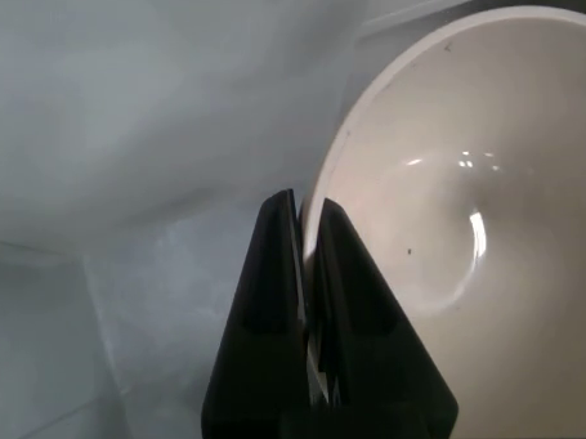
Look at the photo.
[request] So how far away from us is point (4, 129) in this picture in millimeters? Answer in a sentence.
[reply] In this image, the depth of point (4, 129) is roughly 260 millimeters.
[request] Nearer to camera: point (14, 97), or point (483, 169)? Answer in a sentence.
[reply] Of point (14, 97) and point (483, 169), the one in front from the camera's view is point (483, 169).
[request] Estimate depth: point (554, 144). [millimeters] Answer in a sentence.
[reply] The range from the camera to point (554, 144) is 151 millimeters.
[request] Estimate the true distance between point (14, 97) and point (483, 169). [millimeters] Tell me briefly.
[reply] Straight-line distance, point (14, 97) to point (483, 169): 250 millimeters.
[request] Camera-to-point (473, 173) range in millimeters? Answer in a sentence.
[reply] Point (473, 173) sits 166 millimeters from the camera.
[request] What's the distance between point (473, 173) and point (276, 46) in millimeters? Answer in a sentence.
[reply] Taking depth into account, point (473, 173) and point (276, 46) are 172 millimeters apart.
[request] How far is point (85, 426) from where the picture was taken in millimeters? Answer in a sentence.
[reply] Point (85, 426) is at a depth of 568 millimeters.
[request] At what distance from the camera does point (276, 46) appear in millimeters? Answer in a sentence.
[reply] Point (276, 46) is at a depth of 283 millimeters.
